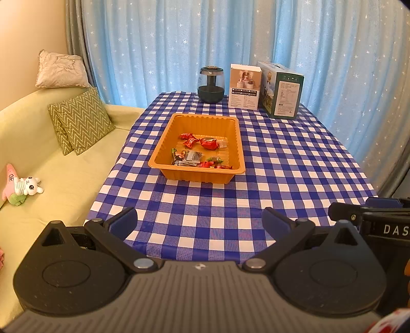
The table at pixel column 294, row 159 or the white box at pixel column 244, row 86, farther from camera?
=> The more distant is the white box.
